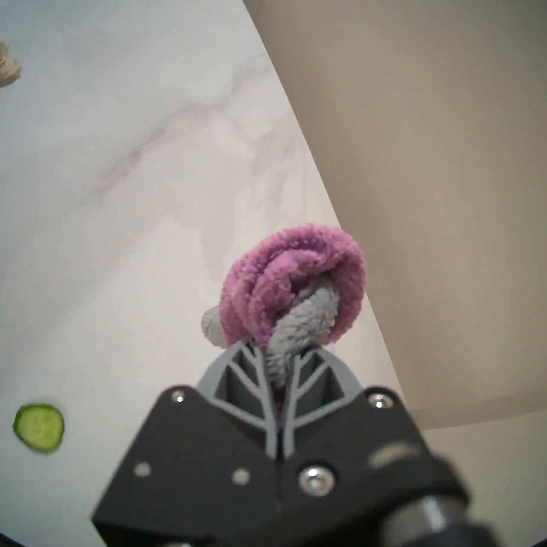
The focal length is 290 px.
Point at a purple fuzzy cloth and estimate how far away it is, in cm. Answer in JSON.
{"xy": [268, 279], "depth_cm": 9.8}
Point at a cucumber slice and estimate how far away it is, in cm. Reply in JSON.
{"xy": [38, 424], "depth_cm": 13.7}
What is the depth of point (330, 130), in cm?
85.1
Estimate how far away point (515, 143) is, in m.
0.653
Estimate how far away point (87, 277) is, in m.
0.196
